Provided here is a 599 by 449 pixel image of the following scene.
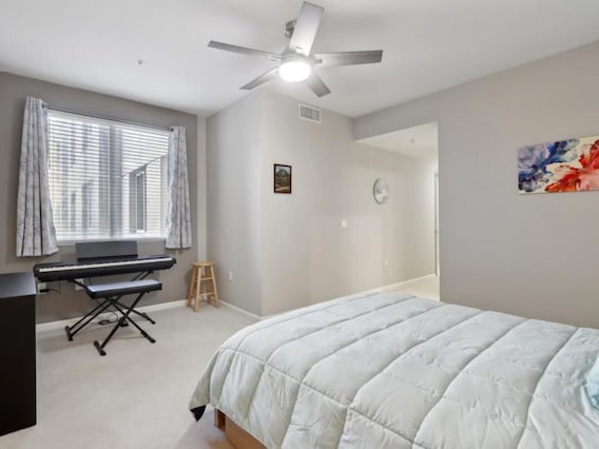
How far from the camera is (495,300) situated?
325 centimetres

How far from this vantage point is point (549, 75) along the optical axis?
2916 mm

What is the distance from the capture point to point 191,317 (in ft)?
12.3

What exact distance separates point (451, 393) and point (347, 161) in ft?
12.3

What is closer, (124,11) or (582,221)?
(124,11)

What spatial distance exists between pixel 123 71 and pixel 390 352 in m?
3.37

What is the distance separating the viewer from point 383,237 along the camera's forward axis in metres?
5.07

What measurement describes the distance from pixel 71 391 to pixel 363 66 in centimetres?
355

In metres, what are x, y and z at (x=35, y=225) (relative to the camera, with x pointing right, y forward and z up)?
(-2.65, 3.09, 0.00)

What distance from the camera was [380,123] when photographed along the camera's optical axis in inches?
168

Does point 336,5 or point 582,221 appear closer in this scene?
point 336,5

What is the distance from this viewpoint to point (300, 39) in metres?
2.09

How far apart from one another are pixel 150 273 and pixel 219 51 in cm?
265

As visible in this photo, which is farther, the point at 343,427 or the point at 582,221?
the point at 582,221

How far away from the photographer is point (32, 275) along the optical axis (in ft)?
7.83

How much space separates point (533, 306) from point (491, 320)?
63.3 inches

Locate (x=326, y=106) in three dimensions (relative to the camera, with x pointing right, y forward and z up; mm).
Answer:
(342, 4141, 1526)

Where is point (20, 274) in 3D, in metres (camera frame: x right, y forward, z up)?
(-2.19, 2.41, -0.39)

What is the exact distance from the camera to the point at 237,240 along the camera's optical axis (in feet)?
12.9

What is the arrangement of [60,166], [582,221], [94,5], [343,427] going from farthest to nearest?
[60,166] → [582,221] → [94,5] → [343,427]

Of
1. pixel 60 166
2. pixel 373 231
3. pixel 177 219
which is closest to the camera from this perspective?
pixel 60 166

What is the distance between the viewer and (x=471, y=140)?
11.1ft

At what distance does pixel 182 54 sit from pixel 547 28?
9.56 feet
